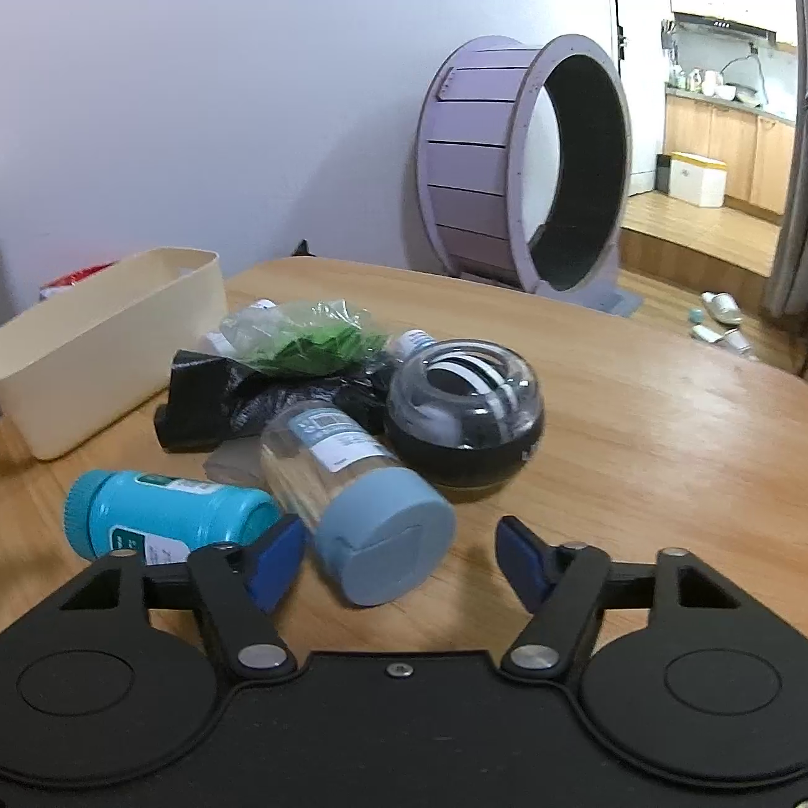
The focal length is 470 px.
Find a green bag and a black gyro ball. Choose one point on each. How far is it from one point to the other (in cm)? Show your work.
Green bag: at (313, 339), depth ≈ 23.0 cm
Black gyro ball: at (465, 414), depth ≈ 18.3 cm
Offset across the image ≈ 7.9 cm
Depth offset = 23.0 − 18.3 = 4.7 cm
Straight-line distance = √(offset across the image² + depth offset²) = √(7.9² + 4.7²) = 9.2 cm
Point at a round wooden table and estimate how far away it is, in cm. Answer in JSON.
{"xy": [667, 448], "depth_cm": 22.3}
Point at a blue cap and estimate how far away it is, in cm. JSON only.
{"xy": [363, 498], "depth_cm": 15.0}
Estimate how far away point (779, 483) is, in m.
0.191
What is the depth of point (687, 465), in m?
0.212
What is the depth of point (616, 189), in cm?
136.2
